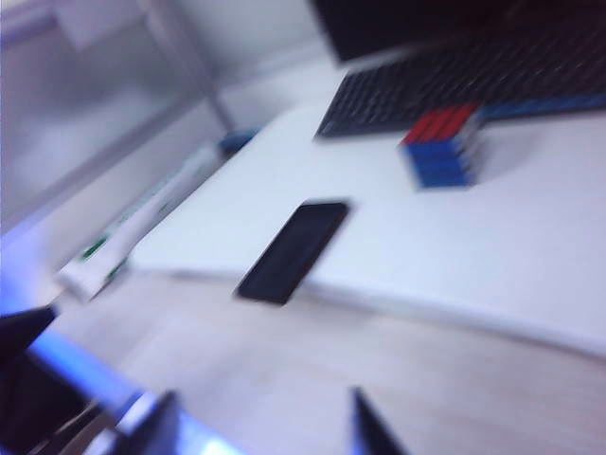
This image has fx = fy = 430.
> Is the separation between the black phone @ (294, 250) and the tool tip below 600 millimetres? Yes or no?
yes
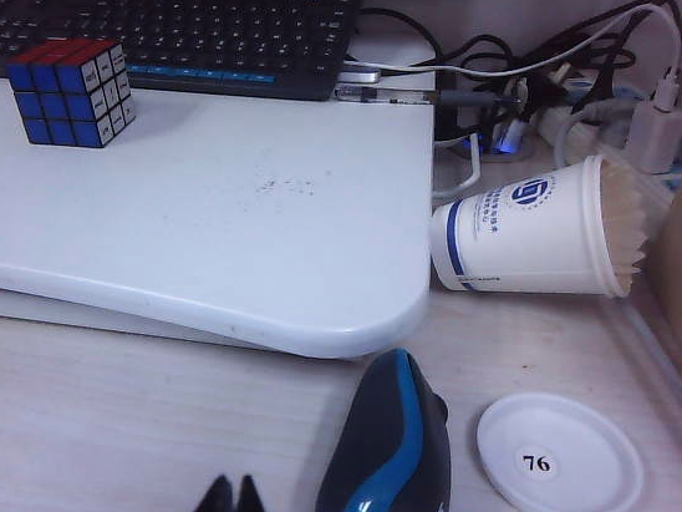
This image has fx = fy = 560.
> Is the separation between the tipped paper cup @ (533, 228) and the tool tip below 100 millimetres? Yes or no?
no
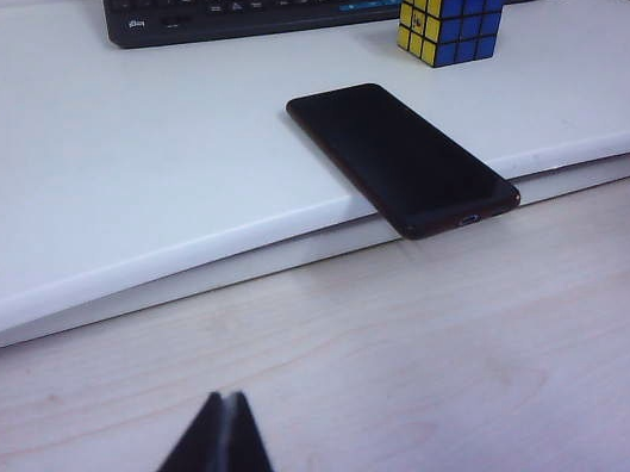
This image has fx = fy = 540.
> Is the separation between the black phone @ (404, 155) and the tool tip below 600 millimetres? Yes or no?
yes
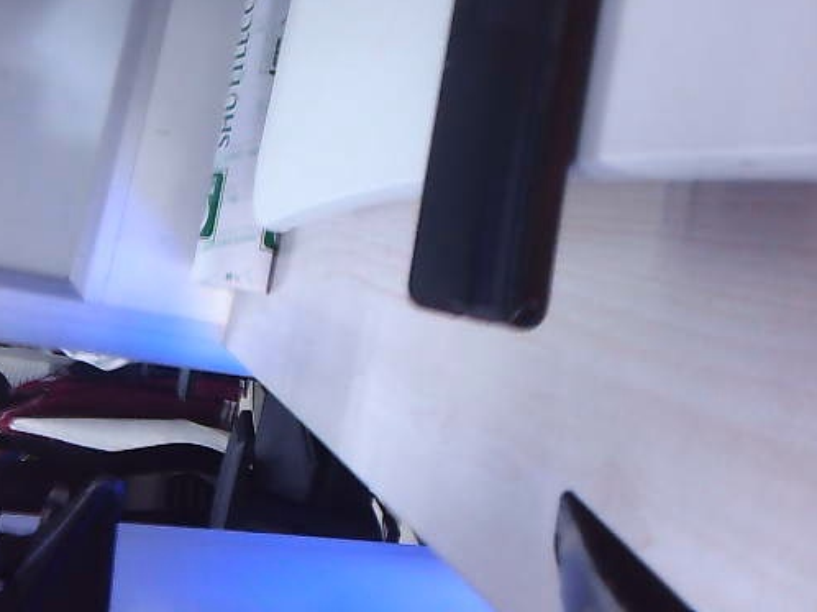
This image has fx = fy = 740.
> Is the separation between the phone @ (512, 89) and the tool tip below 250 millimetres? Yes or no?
yes
